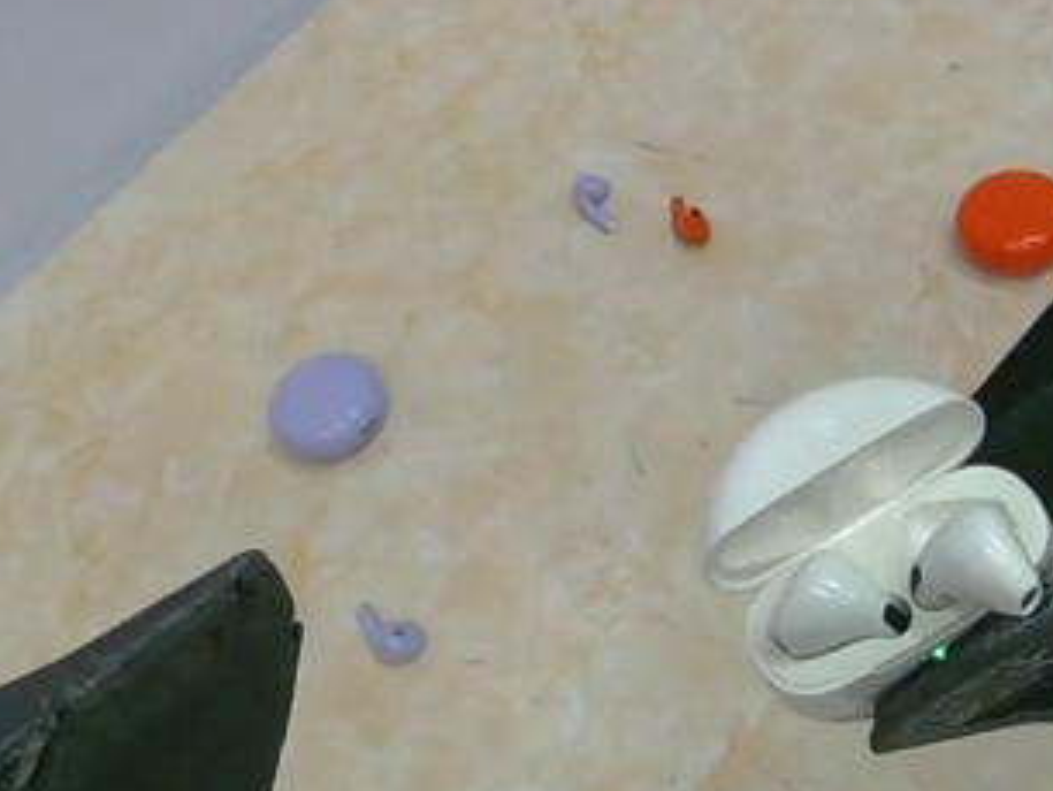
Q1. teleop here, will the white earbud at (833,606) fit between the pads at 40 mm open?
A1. yes

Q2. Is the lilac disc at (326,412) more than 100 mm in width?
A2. no

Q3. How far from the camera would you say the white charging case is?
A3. The depth is 192 mm.

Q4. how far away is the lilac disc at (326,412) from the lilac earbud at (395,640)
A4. About 109 mm apart.

